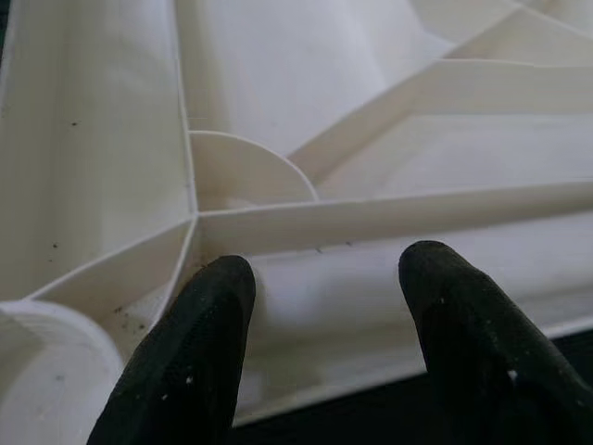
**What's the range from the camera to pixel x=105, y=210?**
The depth is 13 centimetres.

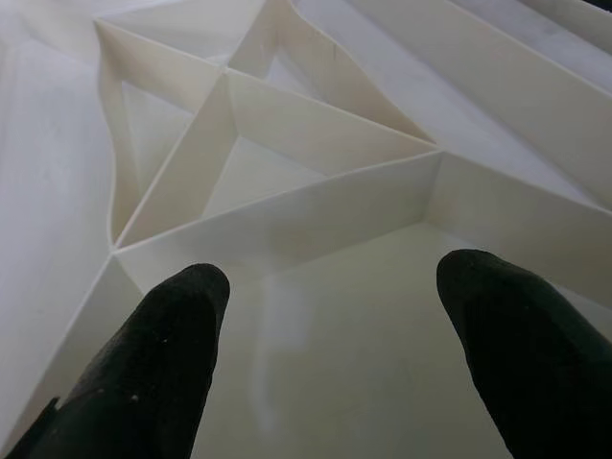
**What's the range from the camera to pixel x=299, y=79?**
The depth is 22 centimetres.

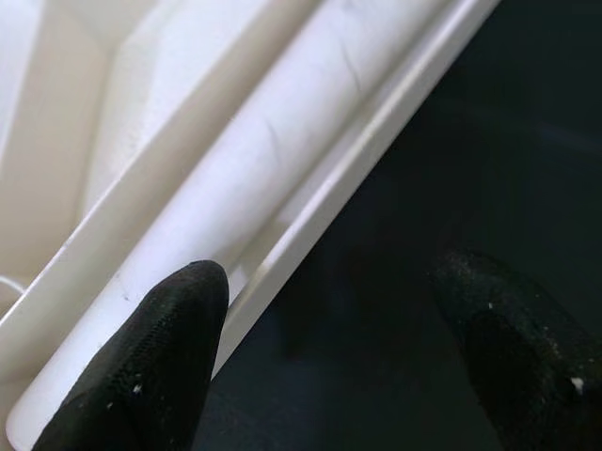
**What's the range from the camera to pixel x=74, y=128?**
The depth is 18 centimetres.

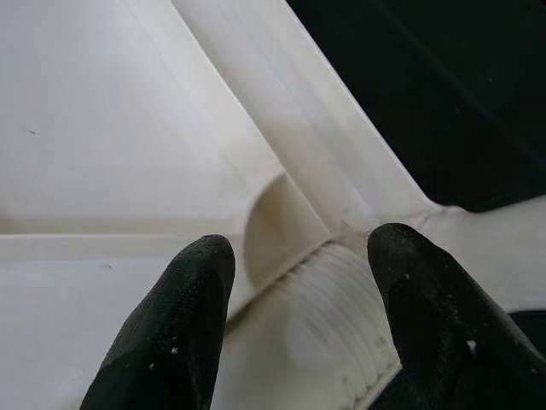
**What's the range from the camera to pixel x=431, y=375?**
The depth is 7 centimetres.

